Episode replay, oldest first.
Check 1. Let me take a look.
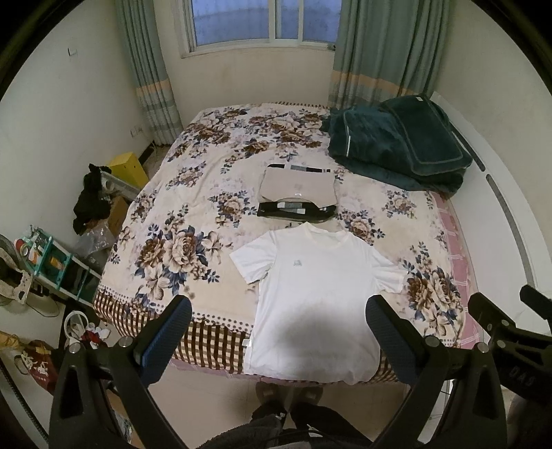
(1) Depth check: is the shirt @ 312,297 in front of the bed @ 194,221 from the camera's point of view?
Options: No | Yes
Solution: Yes
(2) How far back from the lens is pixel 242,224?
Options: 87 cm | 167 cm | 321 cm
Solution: 87 cm
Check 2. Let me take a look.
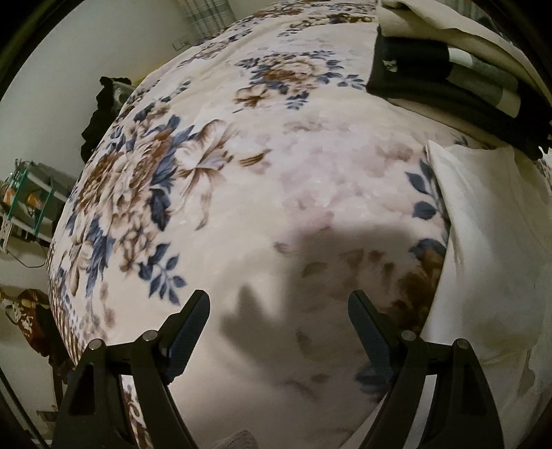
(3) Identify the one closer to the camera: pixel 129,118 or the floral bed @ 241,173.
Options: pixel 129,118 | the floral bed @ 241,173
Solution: the floral bed @ 241,173
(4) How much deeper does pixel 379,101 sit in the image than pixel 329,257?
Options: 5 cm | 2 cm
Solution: 5 cm
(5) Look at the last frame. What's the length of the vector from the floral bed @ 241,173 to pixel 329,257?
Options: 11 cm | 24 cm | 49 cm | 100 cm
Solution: 11 cm
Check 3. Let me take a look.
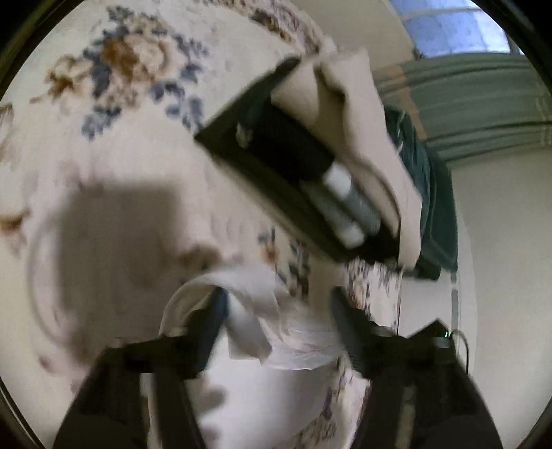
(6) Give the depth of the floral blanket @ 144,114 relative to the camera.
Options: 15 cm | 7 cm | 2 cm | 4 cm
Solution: 15 cm
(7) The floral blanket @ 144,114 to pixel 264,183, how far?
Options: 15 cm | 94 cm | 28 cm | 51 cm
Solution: 15 cm
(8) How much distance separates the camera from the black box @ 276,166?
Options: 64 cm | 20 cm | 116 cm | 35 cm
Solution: 20 cm
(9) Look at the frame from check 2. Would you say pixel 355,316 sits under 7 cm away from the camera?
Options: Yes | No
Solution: No
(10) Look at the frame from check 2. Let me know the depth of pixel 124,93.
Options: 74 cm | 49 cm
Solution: 74 cm
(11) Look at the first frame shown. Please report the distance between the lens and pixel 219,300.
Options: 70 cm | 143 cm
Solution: 70 cm
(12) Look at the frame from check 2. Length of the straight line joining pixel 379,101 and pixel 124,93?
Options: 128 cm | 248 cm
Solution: 128 cm
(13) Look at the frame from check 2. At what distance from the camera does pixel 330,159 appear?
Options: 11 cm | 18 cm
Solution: 18 cm
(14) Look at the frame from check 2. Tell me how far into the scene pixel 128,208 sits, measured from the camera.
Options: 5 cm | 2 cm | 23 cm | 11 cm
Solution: 23 cm
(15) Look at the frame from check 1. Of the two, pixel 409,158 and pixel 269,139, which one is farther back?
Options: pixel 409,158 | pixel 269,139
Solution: pixel 269,139
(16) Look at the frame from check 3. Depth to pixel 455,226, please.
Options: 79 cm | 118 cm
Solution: 79 cm
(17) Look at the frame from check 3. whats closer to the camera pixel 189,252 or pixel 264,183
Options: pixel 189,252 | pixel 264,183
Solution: pixel 189,252
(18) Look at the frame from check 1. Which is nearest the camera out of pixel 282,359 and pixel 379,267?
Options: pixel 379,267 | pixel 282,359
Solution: pixel 282,359
